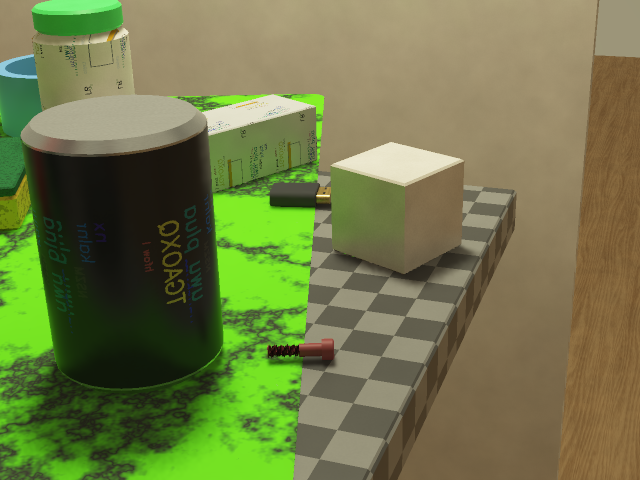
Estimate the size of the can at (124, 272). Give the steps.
Physical size ≈ 12.5 cm
Edge pixels: (111, 96), (134, 392)
Size in the image = sqrt((134 - 111)^2 + (392 - 96)^2) = 297 px
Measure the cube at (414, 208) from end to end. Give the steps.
Physical size ≈ 7.1 cm
Edge pixels: (331, 208), (462, 208)
Size in the image = 462 - 331 = 131 px
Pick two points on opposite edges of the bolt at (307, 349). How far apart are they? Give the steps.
Physical size ≈ 2.9 cm
Edge pixels: (267, 349), (333, 349)
Size in the image = 333 - 267 = 66 px
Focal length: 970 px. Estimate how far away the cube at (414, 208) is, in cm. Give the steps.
Distance = focal length * physical size / size in the image = 970 * 7.1 / 131 = 52.6 cm
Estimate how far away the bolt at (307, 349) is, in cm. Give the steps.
Distance = focal length * physical size / size in the image = 970 * 2.9 / 66 = 42.6 cm
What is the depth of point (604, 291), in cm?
241.1
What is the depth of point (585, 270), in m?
2.525
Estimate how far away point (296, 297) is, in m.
0.480
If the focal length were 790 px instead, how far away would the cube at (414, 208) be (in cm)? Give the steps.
Distance = focal length * physical size / size in the image = 790 * 7.1 / 131 = 42.8 cm
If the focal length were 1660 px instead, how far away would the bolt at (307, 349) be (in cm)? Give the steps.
Distance = focal length * physical size / size in the image = 1660 * 2.9 / 66 = 72.9 cm
